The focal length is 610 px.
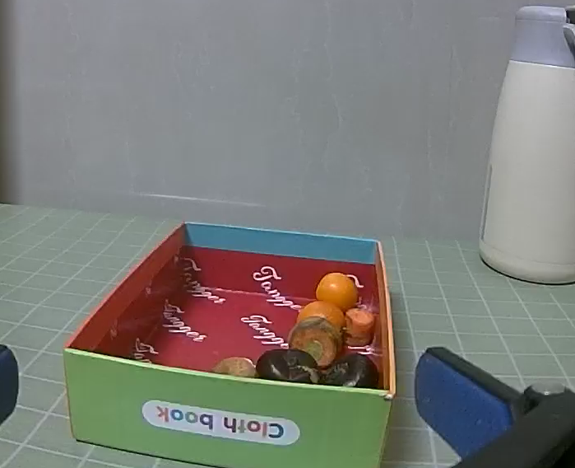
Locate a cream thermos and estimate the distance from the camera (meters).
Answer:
[548, 151], 0.536 meters

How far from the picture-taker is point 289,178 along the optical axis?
2.412 feet

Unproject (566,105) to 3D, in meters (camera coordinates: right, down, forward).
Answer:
(0.261, -0.115, 0.518)

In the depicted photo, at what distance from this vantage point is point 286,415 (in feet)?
0.924

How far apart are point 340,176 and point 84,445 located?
1.617ft

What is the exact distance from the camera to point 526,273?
57.6 cm

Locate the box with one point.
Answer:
[227,423]

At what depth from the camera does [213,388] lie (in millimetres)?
281

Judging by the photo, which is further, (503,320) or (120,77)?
(120,77)

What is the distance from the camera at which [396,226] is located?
736 mm

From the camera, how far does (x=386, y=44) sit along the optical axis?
68.0 centimetres

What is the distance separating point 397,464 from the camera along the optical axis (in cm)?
31.5

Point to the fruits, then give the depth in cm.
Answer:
(322, 332), 39.9 cm

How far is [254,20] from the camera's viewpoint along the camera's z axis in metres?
0.689

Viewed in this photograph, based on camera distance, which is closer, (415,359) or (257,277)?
(415,359)

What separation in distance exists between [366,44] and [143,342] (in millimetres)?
440

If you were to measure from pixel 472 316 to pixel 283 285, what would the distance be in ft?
0.539

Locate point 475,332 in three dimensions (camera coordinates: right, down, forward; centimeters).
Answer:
(15.4, 8.0, 47.7)

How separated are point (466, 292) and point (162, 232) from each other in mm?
330

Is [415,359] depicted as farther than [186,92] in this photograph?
No
